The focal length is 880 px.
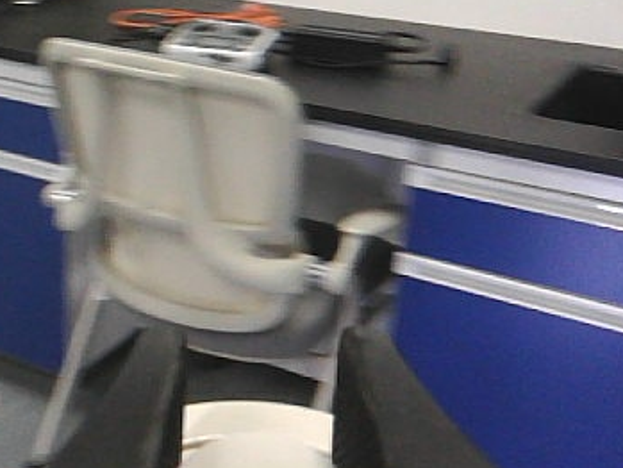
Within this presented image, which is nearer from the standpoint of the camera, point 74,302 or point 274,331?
point 274,331

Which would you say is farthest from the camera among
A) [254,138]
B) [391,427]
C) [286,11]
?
[286,11]

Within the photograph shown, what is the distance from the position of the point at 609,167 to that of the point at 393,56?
515mm

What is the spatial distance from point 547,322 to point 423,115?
33.9 cm

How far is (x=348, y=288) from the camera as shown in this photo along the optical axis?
1347mm

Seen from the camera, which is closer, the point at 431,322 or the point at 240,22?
the point at 431,322

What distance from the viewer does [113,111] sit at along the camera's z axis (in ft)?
4.032

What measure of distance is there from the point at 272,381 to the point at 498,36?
2.904 feet

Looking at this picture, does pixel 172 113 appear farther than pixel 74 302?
No

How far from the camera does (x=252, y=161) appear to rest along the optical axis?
1.165 m

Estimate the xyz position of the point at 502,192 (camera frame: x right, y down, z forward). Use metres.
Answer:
(0.261, -0.058, 1.225)

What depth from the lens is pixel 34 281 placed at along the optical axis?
174.2 cm

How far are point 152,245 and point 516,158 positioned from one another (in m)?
0.554

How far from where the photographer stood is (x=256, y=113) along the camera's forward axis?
111.4 cm

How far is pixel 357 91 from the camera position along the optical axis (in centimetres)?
136.8

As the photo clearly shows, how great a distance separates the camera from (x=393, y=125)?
1249mm

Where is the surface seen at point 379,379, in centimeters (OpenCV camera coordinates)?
(0.8, 1.7, 10.4)

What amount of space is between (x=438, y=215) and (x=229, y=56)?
40.0 centimetres

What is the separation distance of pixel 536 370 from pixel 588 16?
81.6 cm

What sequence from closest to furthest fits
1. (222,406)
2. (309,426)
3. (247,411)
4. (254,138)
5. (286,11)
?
(247,411) → (222,406) → (309,426) → (254,138) → (286,11)

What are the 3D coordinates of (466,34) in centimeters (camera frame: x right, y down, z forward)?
(31.9, -41.1, 181.6)

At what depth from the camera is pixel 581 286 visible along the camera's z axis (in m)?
1.228

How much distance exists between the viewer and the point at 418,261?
1.327m
